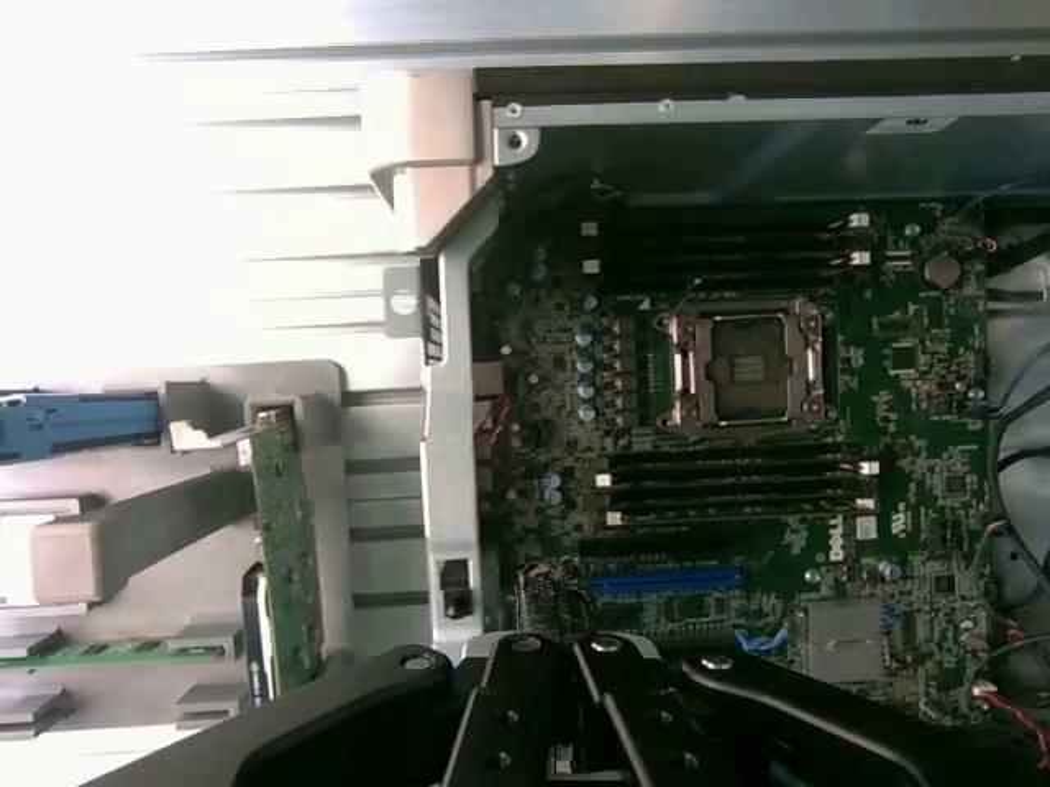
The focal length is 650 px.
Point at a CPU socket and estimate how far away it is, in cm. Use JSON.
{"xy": [748, 356], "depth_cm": 36.0}
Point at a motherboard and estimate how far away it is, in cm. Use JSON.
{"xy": [730, 430], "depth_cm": 36.0}
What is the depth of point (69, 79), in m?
0.37
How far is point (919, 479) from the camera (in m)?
0.37
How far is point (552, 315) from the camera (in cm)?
35.7
